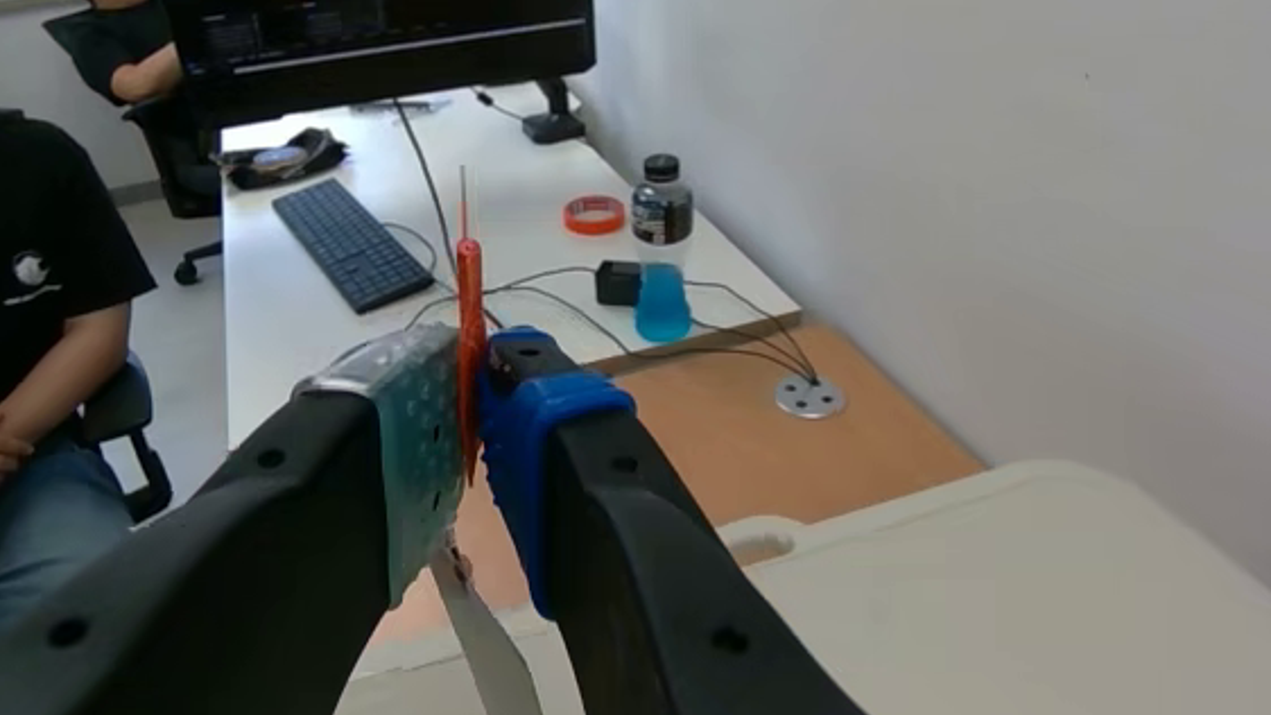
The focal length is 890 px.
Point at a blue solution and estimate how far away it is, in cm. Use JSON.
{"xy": [666, 322], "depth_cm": 106.7}
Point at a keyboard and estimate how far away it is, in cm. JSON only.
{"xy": [374, 272], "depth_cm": 122.4}
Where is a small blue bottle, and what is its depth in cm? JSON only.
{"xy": [661, 200], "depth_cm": 96.1}
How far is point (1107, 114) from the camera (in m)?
0.650
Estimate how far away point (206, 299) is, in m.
2.602
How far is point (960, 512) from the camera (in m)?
0.533
